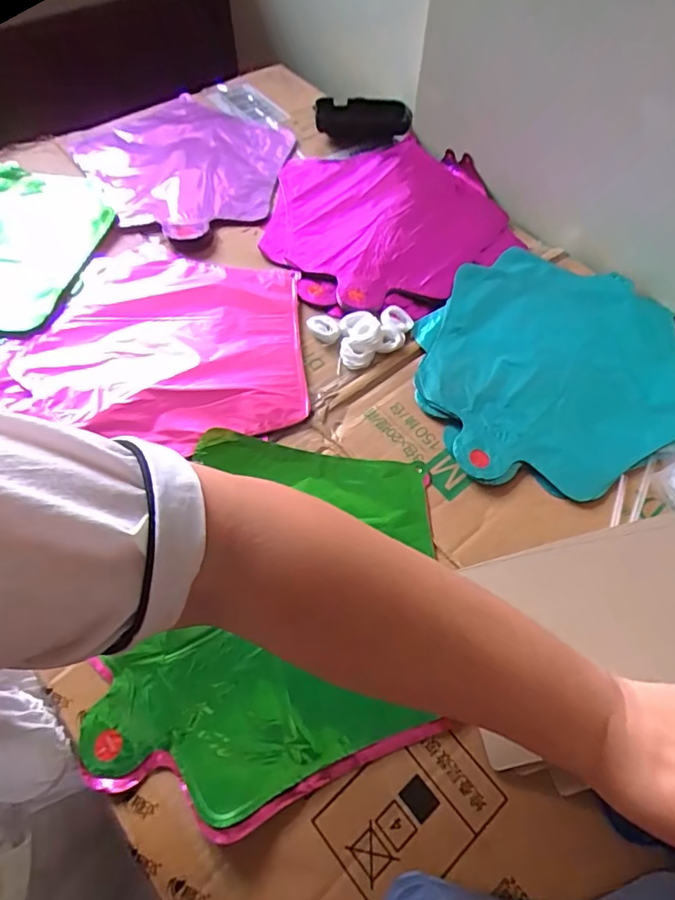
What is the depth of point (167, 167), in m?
0.551
